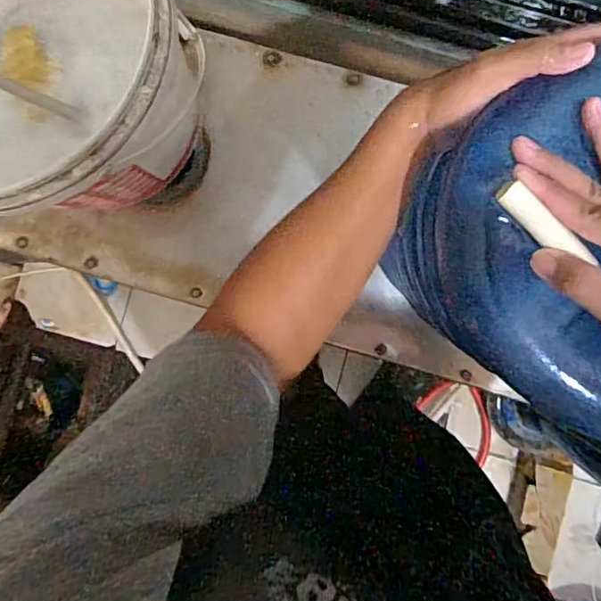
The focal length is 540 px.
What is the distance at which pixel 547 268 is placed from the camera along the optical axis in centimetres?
31.9

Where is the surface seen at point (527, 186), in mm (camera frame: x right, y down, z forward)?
(134, -71, 315)

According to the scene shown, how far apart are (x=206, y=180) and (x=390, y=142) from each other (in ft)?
1.238

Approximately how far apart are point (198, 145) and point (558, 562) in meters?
1.251

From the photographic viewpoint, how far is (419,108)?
381 mm

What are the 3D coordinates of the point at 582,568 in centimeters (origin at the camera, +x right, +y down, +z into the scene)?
(61.3, 55.0, 134.6)

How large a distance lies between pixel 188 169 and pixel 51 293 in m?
0.867

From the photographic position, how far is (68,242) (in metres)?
0.701

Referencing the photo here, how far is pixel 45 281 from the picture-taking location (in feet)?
4.587

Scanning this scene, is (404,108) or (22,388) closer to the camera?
(404,108)

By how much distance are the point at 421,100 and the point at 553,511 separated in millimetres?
1286

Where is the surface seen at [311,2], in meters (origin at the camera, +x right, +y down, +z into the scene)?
(0.016, -0.422, 0.689)

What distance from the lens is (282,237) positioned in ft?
1.392

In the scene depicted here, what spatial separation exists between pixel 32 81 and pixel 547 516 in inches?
55.34

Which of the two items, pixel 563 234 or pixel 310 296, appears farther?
pixel 310 296

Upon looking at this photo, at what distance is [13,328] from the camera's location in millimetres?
1437

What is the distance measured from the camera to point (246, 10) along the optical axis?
72.5cm

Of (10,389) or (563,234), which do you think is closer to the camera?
(563,234)

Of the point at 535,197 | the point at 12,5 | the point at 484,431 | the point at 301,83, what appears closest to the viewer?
the point at 535,197

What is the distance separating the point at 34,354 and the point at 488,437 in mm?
1188

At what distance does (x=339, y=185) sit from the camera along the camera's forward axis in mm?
415

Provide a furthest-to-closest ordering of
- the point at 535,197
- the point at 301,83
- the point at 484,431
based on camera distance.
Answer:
1. the point at 484,431
2. the point at 301,83
3. the point at 535,197

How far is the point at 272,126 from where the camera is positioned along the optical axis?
28.10 inches
